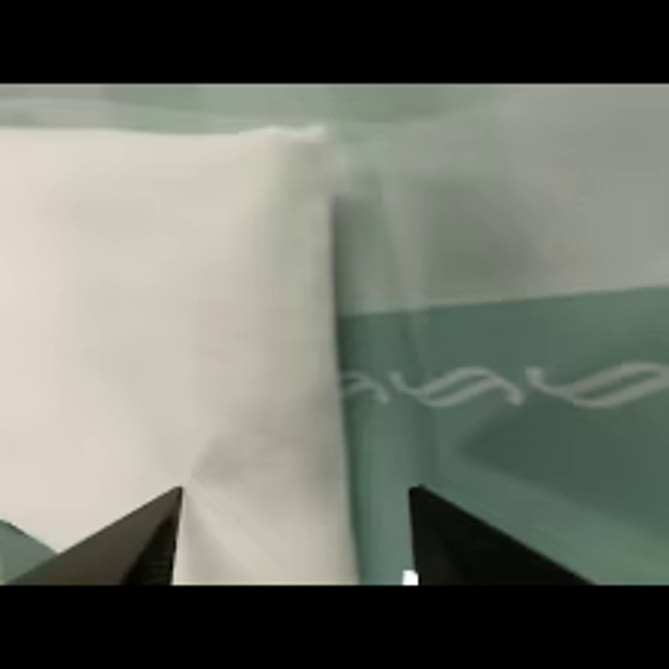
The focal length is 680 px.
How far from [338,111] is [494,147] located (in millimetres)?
40

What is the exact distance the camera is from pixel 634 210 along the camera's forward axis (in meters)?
0.130

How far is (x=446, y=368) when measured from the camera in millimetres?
167

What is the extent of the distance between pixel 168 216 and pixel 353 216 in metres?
0.053

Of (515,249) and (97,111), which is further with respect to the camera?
(97,111)

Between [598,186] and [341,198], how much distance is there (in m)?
0.060

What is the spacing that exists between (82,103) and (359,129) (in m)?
0.098

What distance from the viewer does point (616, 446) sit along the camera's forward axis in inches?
5.75

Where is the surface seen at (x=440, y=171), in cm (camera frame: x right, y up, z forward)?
(3.3, 4.4, 15.1)

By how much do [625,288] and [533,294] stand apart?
1.8cm

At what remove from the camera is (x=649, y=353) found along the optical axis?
0.136 m

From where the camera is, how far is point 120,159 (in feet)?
0.636

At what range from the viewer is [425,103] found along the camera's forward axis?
0.148 metres

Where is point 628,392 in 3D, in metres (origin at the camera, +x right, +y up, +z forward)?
(0.069, -0.004, 0.141)

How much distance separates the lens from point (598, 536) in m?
0.155

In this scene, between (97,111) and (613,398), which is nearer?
(613,398)

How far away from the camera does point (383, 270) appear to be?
0.169 meters

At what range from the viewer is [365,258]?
0.562 feet

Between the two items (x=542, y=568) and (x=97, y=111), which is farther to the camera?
(x=97, y=111)

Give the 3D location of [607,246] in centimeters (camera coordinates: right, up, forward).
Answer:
(6.2, 2.5, 13.5)
